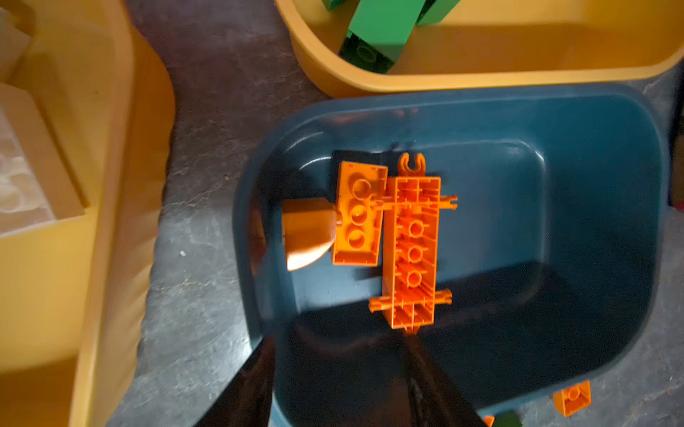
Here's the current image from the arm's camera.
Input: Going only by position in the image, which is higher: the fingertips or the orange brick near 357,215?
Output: the orange brick near 357,215
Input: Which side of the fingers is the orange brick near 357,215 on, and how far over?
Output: 0.012 metres right
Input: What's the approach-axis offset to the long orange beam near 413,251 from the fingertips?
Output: 0.074 metres
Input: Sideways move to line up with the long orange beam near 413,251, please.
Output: 0.051 metres right
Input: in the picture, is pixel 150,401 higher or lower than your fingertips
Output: lower
